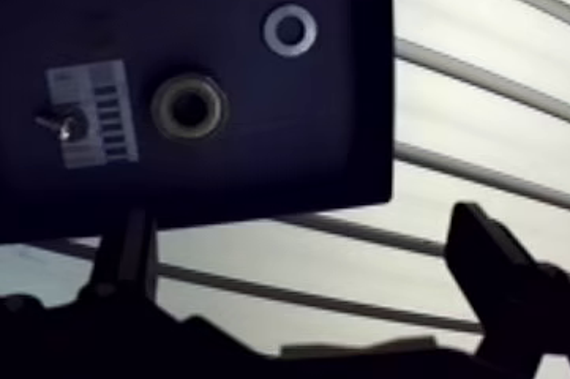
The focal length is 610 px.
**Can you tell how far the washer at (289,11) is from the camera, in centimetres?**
The washer at (289,11) sits about 25.7 cm away.

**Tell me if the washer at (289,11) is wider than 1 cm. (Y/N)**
Y

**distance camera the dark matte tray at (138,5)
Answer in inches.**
Approximately 10.2 in.

